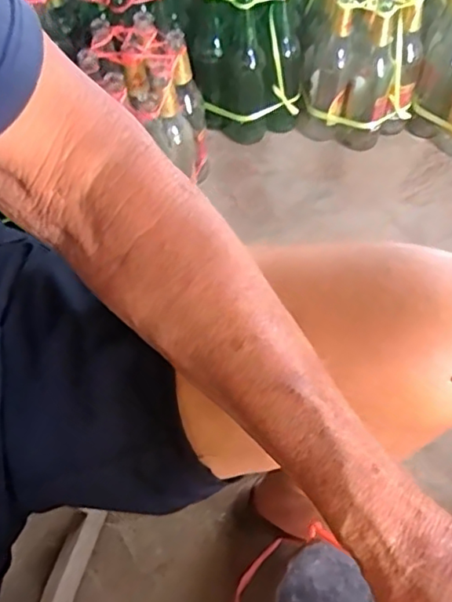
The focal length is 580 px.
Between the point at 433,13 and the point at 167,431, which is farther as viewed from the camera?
the point at 433,13

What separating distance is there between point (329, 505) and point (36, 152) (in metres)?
0.211

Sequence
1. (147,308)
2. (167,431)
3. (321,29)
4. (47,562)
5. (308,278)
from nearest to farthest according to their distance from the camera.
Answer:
(147,308) < (308,278) < (167,431) < (47,562) < (321,29)

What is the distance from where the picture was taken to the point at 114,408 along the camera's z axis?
377 millimetres

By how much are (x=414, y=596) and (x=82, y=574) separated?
60.5cm

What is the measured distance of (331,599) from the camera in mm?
495

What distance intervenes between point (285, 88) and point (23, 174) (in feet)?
2.851

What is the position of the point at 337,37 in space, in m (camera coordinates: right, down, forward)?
(0.186, -0.441, 1.009)

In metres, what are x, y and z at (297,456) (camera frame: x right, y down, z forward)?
(0.032, 0.070, 0.258)

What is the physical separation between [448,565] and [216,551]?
21.64 inches

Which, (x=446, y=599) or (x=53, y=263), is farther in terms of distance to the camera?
(x=53, y=263)

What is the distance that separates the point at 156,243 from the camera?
0.286m

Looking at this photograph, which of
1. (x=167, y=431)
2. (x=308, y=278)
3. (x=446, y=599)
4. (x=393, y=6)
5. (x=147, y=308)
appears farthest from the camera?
(x=393, y=6)

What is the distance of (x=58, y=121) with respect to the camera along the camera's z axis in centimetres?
28.1

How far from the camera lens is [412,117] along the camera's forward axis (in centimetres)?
113.0

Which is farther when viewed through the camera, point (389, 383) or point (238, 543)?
point (238, 543)

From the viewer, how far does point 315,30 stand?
107.2 cm

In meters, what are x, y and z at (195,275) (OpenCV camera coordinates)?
(-0.015, -0.012, 0.278)

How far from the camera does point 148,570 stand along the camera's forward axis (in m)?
0.723

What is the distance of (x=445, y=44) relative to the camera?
1032 mm

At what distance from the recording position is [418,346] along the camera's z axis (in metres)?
0.303

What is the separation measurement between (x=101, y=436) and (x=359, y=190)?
0.810 m

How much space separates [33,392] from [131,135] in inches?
7.31
